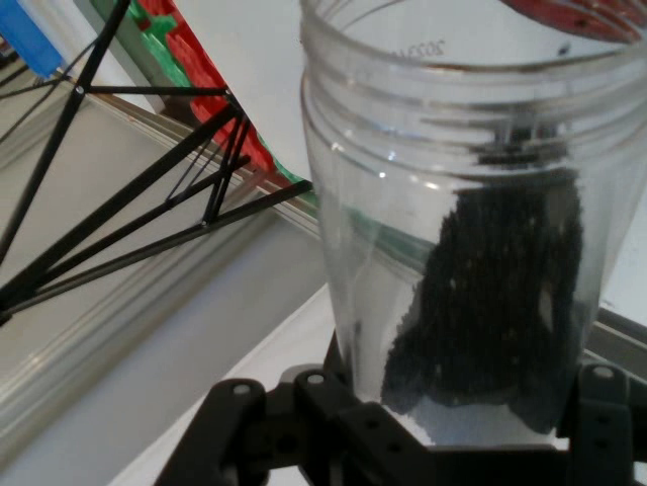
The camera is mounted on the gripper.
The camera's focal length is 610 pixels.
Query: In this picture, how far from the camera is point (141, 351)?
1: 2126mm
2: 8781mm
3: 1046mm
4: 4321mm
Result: 3
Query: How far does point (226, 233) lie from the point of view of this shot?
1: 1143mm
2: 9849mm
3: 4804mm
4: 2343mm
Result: 1
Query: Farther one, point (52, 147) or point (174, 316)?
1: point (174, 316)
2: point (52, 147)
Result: 1
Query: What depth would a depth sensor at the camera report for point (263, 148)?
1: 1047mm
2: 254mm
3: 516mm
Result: 1
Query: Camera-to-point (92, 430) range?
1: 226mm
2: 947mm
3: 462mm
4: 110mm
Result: 2
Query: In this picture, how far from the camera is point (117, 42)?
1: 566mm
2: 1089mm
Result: 2
